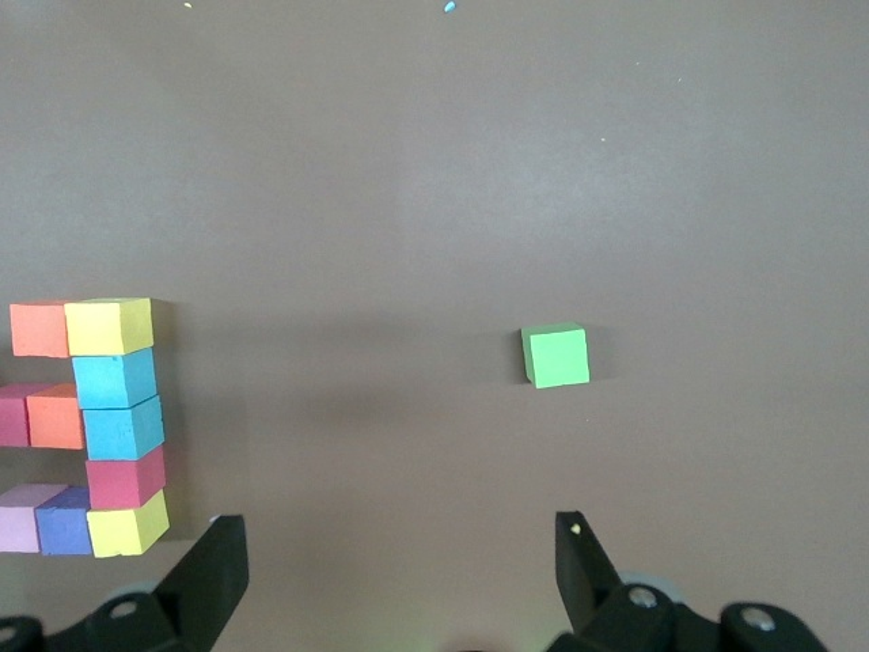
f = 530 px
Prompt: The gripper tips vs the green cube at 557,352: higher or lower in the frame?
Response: The gripper tips are lower in the frame.

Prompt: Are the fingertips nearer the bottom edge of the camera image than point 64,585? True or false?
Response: False.

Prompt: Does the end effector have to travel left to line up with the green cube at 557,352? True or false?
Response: false

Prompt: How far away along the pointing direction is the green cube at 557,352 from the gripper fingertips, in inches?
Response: Around 15.8 inches to go.

